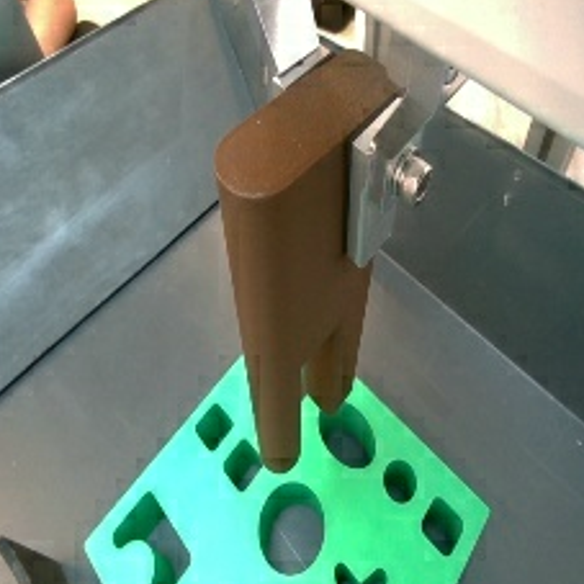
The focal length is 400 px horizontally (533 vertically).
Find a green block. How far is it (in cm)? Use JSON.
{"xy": [405, 518], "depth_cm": 31.7}
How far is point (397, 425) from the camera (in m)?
0.35
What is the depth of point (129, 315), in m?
0.48
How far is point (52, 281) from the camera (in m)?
0.46
